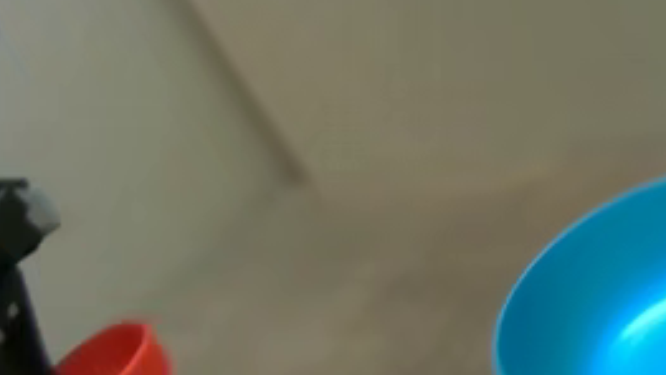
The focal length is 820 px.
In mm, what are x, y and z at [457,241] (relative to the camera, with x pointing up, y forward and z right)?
(-49, 736, 113)

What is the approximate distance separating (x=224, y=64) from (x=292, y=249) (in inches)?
10.21

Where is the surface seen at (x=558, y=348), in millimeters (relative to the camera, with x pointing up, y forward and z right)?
(-85, 420, 119)

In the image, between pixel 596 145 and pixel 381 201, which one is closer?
pixel 596 145

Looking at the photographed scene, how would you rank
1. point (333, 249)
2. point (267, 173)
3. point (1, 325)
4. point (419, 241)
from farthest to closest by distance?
1. point (267, 173)
2. point (333, 249)
3. point (419, 241)
4. point (1, 325)

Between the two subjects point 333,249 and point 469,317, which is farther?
point 333,249

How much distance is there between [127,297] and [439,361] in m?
0.520

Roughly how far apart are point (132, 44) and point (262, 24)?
0.158 meters

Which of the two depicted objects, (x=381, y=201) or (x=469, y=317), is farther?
(x=381, y=201)

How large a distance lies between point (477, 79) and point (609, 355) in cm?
40.4

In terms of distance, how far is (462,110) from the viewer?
2.689 ft

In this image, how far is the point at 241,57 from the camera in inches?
40.46

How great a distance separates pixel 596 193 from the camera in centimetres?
66.3

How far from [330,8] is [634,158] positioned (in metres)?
0.353

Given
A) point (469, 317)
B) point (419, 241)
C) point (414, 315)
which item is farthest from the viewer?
point (419, 241)

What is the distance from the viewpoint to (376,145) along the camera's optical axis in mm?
959

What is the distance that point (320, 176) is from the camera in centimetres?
108.4

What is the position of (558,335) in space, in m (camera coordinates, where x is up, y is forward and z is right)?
(-0.079, 0.424, 0.120)

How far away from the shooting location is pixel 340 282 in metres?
0.813

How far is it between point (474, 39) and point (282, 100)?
343mm

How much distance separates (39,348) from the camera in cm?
38.9

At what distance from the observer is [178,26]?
1.037 meters

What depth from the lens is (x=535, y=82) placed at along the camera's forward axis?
0.729 meters
